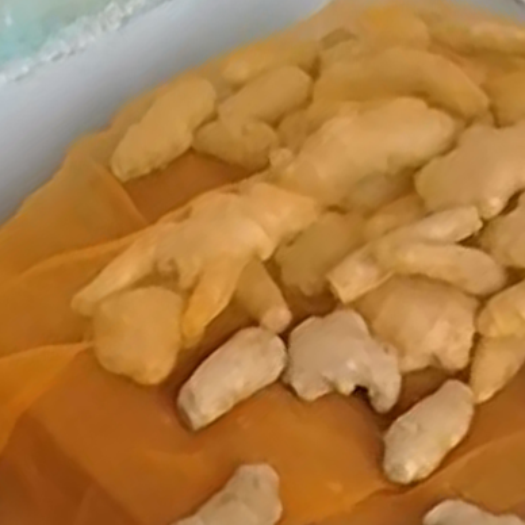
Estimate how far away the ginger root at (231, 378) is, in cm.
52.6
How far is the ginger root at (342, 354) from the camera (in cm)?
53.0
